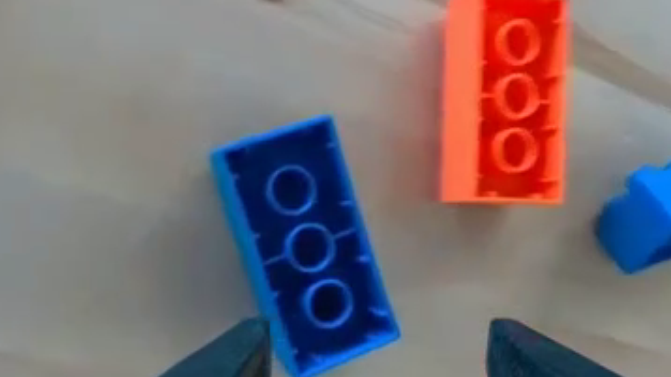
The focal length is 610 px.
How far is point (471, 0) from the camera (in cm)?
17.7
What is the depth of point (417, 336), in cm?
19.6
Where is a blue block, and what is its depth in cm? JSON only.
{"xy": [306, 248], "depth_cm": 16.7}
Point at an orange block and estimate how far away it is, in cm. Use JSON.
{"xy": [503, 94], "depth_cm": 17.9}
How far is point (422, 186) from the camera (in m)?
0.194
